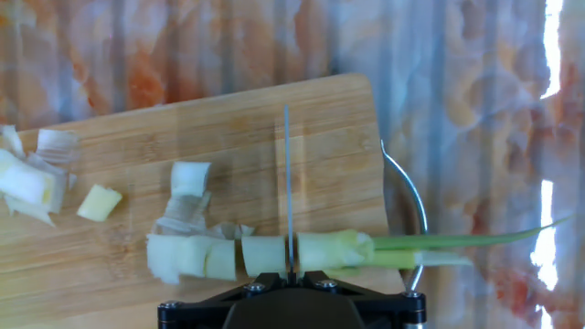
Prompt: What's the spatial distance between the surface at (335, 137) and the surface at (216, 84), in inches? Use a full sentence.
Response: The distance from the surface at (335, 137) to the surface at (216, 84) is 3.9 inches.

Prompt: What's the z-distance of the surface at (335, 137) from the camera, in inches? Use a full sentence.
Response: The photo places the surface at (335, 137) at a depth of 11.8 inches.

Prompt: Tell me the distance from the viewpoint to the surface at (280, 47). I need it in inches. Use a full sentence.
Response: The surface at (280, 47) sits 12.3 inches from the camera.

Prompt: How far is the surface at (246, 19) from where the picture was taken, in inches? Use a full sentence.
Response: Looking through the camera, the surface at (246, 19) is about 12.2 inches away.

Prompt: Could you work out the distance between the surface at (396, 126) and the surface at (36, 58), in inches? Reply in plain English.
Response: Straight-line distance, the surface at (396, 126) to the surface at (36, 58): 10.9 inches.

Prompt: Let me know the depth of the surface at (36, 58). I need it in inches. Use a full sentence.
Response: The estimated depth of the surface at (36, 58) from the camera is 12.1 inches.

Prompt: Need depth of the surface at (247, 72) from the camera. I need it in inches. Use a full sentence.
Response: The z-distance from the camera to the surface at (247, 72) is 12.3 inches.

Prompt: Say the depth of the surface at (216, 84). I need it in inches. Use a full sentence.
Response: From where the picture was taken, the surface at (216, 84) is about 12.3 inches away.

